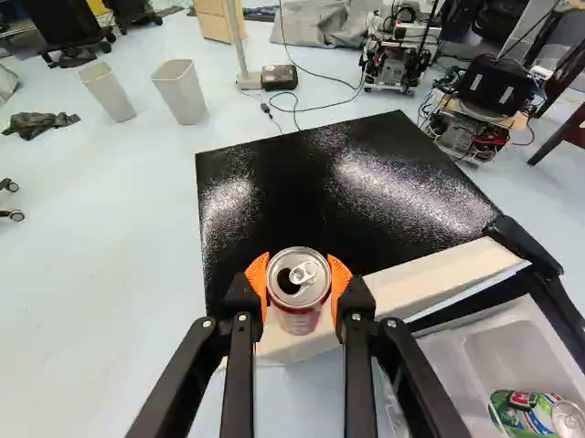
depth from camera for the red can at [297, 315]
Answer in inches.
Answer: It's roughly 7.0in from the lens.
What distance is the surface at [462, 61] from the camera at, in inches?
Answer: Maybe 95.8in.
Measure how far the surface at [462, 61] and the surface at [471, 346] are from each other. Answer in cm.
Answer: 332.0cm or so.
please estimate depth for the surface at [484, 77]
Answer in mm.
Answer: That's 1115mm.
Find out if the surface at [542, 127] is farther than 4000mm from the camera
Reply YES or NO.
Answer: NO
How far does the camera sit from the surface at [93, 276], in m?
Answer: Looks like 1.162m.
